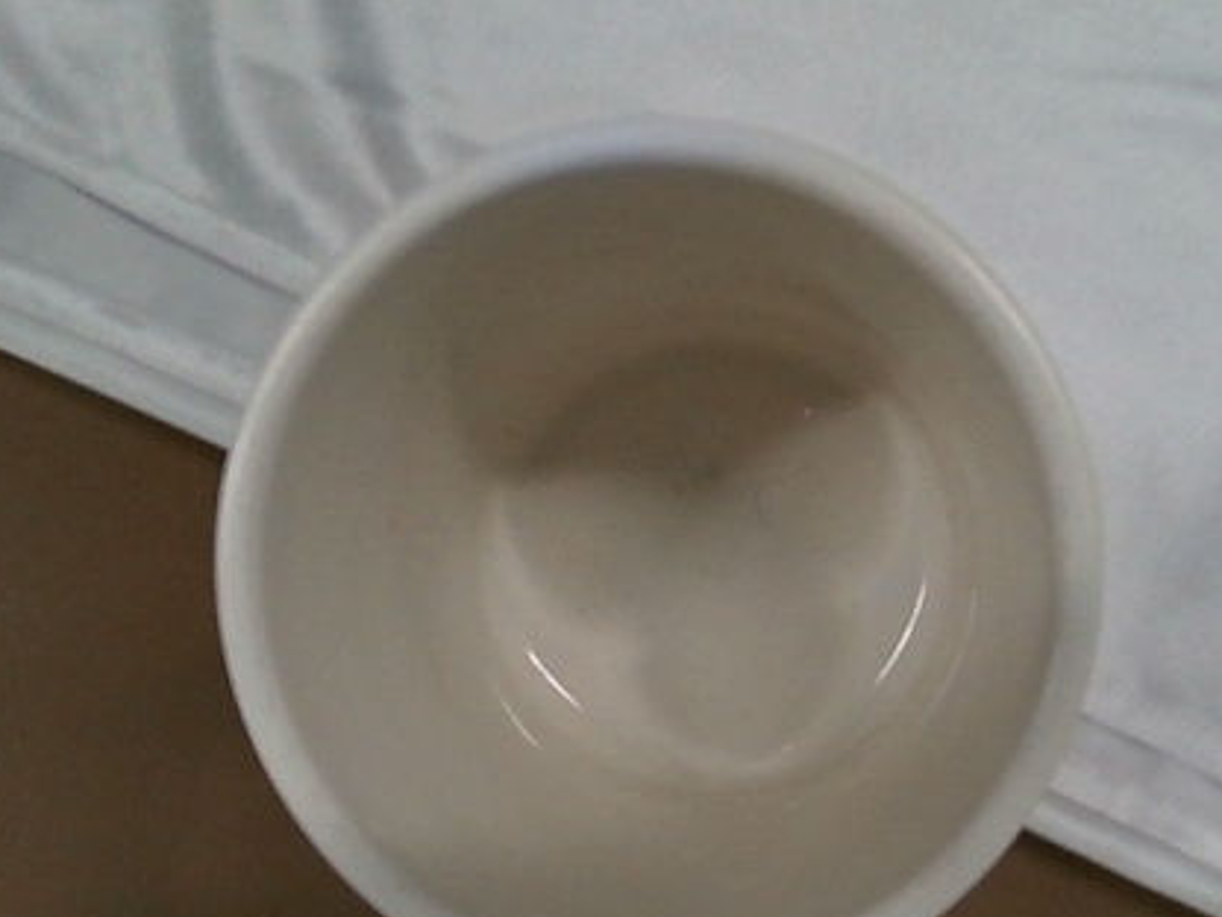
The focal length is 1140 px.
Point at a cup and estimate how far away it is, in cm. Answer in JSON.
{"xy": [659, 518], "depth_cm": 18.5}
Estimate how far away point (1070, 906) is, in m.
0.270
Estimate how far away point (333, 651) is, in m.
0.137
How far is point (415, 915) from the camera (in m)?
0.119
